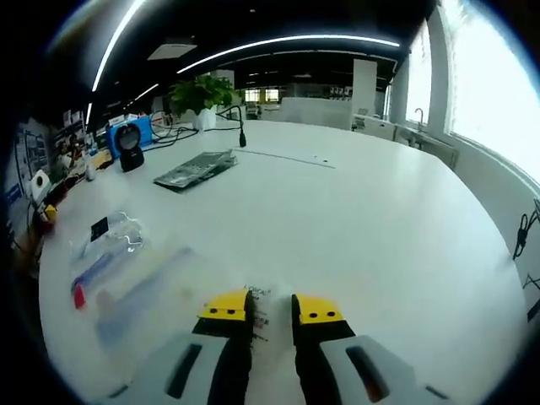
- For this photo, is the spot at pixel column 386, row 217 or the spot at pixel column 266, row 274 closer to the camera?
- the spot at pixel column 266, row 274
- Does the camera see the spot at pixel column 277, row 249 from a shorter distance than the spot at pixel column 261, row 88?
- yes
- What's the range from the camera to the spot at pixel column 148, row 217? Measure in cm.
- around 19.8 cm
- Which has the larger depth value, the spot at pixel column 404, row 217 or the spot at pixel column 389, row 100?
- the spot at pixel column 389, row 100
- need distance the spot at pixel column 148, row 217 to the spot at pixel column 404, row 217
Measure in cm.
- around 35.4 cm
- Taking depth into account, what's the distance between the spot at pixel column 277, row 249 and the spot at pixel column 261, row 88? Measure in cm.
- around 577.6 cm
